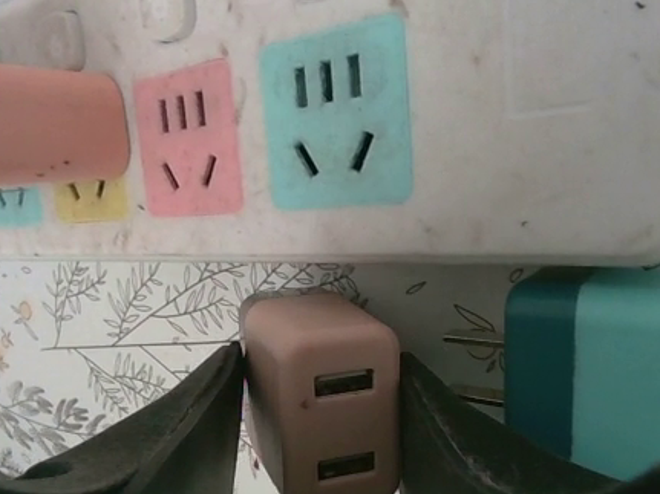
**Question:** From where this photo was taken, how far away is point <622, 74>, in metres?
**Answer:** 0.089 metres

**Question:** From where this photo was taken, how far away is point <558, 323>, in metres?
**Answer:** 0.102 metres

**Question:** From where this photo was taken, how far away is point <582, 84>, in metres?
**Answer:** 0.093 metres

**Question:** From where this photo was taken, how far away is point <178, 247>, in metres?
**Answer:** 0.150 metres

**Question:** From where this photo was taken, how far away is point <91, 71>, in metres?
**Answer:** 0.159 metres

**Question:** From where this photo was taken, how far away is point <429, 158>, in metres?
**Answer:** 0.108 metres

